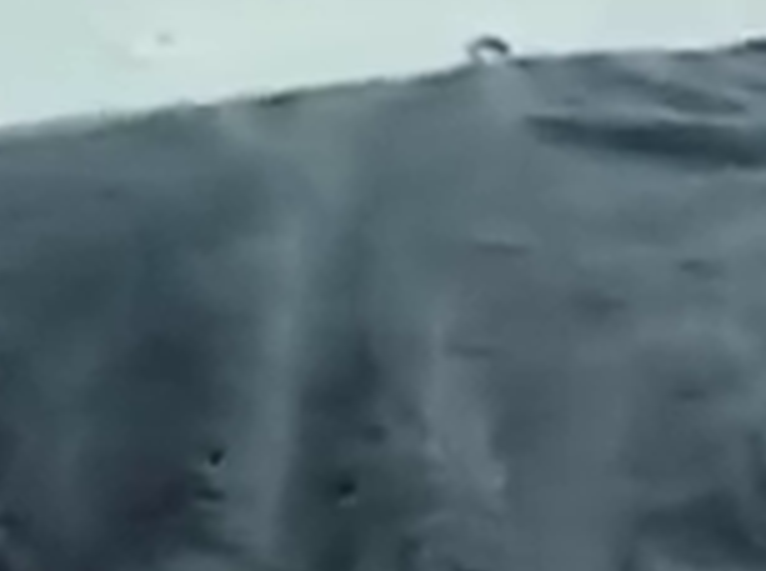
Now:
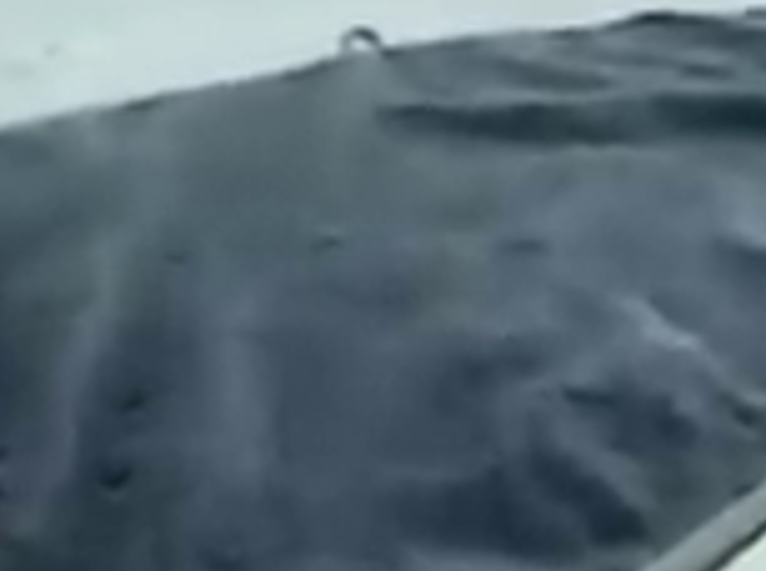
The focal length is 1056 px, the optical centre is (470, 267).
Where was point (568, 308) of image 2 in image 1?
[756, 329]
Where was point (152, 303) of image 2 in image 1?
[343, 303]
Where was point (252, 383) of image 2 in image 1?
[468, 390]
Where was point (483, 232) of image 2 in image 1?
[662, 249]
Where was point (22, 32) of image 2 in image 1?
[135, 19]
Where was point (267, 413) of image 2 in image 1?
[490, 422]
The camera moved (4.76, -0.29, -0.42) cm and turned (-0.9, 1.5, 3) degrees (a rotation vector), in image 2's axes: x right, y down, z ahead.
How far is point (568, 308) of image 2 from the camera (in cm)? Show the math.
Same point in image 1: (756, 329)
Lens distortion: too large to triangulate
Estimated depth ≈ 30.1 cm
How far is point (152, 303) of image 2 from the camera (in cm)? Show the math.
Same point in image 1: (343, 303)
Lens distortion: too large to triangulate
Estimated depth ≈ 28.2 cm
